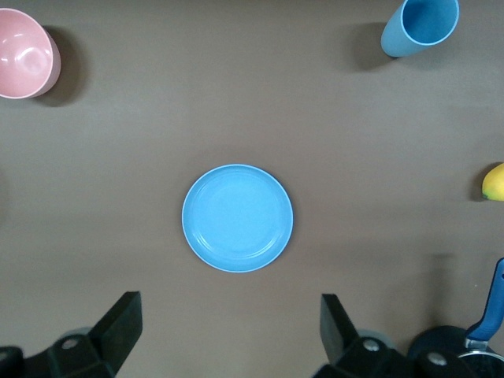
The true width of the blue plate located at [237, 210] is 20 centimetres.
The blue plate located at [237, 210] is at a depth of 56 centimetres.
